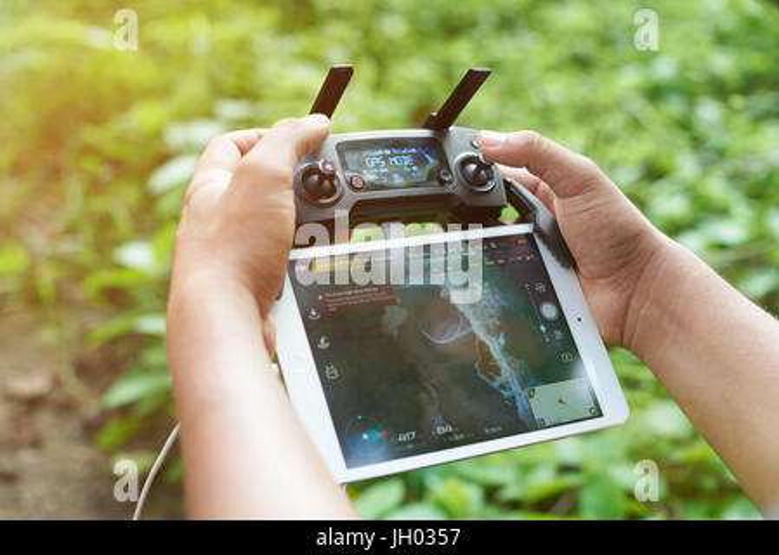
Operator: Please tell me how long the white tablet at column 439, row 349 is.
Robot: Physically, the white tablet at column 439, row 349 is about 8.5 inches in length.
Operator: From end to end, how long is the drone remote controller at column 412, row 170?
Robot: The physical length of the drone remote controller at column 412, row 170 comes to roughly 7.1 inches.
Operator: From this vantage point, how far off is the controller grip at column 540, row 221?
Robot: Along the camera's viewing axis, the controller grip at column 540, row 221 is 28.0 inches out.
